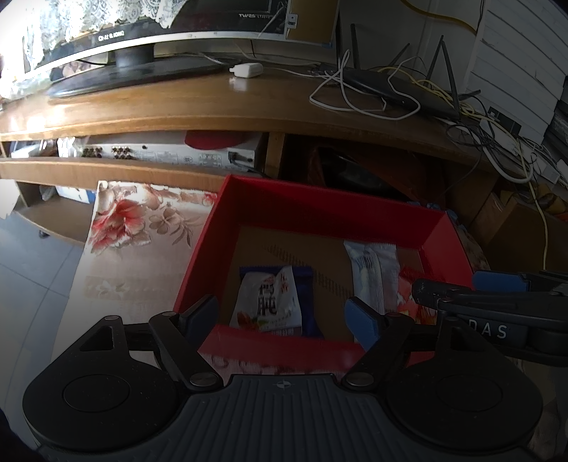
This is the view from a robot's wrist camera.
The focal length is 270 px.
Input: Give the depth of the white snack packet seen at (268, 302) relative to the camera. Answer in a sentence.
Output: The photo places the white snack packet seen at (268, 302) at a depth of 0.235 meters.
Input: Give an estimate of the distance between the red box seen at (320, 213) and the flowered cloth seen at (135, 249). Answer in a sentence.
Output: The 3D distance between the red box seen at (320, 213) and the flowered cloth seen at (135, 249) comes to 0.230 meters.
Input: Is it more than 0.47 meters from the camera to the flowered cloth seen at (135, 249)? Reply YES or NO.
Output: NO
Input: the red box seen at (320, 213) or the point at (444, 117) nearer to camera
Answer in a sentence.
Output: In the comparison between the red box seen at (320, 213) and the point at (444, 117), the closer to the camera is the red box seen at (320, 213).
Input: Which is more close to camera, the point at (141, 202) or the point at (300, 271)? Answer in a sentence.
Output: For the point at (141, 202) versus the point at (300, 271), closer to the camera is the point at (300, 271).
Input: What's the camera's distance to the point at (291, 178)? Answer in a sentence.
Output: The distance from the camera to the point at (291, 178) is 0.414 meters.
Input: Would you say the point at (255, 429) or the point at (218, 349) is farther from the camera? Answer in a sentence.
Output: As for the point at (255, 429) and the point at (218, 349), the farther away is the point at (218, 349).
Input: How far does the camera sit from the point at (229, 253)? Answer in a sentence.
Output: The distance from the camera to the point at (229, 253) is 0.298 meters.
